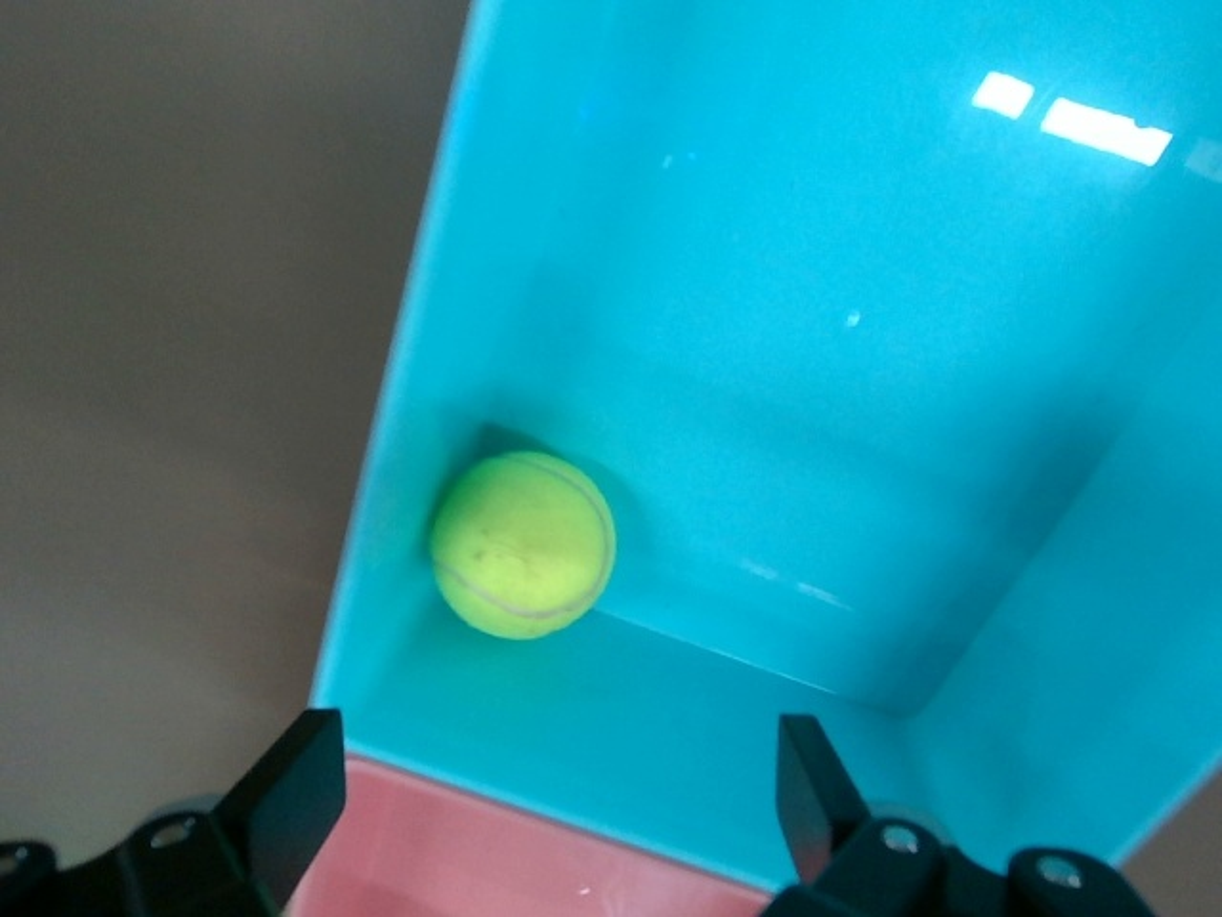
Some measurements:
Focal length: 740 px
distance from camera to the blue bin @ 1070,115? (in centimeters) 21.4 cm
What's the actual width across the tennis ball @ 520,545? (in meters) 0.060 m
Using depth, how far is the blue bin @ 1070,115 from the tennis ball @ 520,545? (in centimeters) 20.6 cm
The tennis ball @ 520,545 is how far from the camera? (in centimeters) 22.4 cm
